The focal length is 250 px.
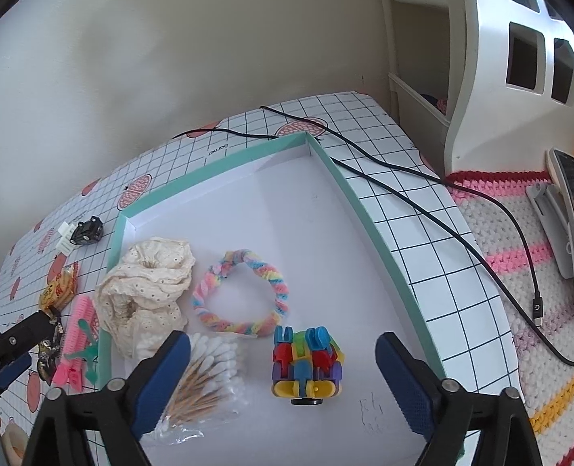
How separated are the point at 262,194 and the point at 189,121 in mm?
335

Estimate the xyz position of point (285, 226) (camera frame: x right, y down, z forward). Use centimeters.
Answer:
(-0.1, -0.5, 20.9)

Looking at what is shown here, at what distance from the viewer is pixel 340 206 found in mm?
210

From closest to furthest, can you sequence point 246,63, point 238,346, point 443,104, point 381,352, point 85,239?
point 381,352 < point 238,346 < point 85,239 < point 443,104 < point 246,63

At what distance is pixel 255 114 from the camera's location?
0.364 meters

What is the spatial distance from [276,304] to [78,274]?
301 millimetres

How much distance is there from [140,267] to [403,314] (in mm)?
183

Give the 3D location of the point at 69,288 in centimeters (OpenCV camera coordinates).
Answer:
(-27.8, 6.0, 22.0)

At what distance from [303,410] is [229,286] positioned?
10.7 cm

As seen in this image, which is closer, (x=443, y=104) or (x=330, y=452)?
(x=330, y=452)

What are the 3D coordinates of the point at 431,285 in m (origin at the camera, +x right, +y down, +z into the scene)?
(0.104, 0.035, 0.154)

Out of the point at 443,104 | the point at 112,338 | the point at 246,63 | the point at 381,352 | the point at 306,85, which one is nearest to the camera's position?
the point at 381,352

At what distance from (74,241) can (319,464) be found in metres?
0.396

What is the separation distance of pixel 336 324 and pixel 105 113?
574 mm

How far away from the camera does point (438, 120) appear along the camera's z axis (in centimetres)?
26.4

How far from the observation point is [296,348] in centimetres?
11.3

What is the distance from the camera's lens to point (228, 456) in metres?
0.108

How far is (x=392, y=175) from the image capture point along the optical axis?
0.224 metres

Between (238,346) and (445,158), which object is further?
(445,158)

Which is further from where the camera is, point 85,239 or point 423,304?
point 85,239

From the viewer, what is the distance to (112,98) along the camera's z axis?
35.9 centimetres

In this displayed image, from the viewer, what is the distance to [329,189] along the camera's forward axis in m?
0.224

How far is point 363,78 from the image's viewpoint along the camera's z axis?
0.403 metres
